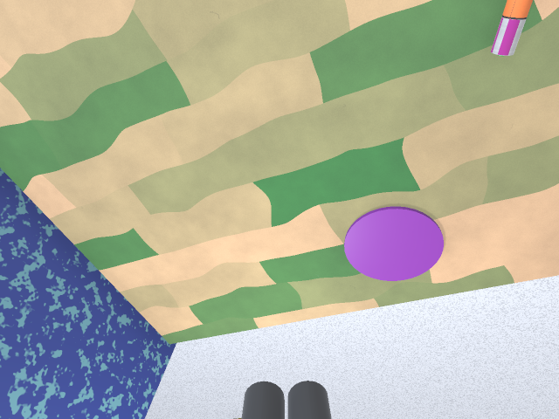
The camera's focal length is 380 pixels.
**Question:** how much behind the battery at pixel [511, 27] is the spot at pixel [45, 7]
Measure in m. No need to be exact. Format: JSON
**Answer:** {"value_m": 0.05}

**Question:** Estimate the camera's range to the coaster at pixel [393, 243]. Measure in m. No need to be exact. Format: JSON
**Answer:** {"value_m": 0.37}

**Question:** From this vantage point, how far off is the spot at pixel [147, 405] (m)? No need to be exact. Format: JSON
**Answer:** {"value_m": 0.49}

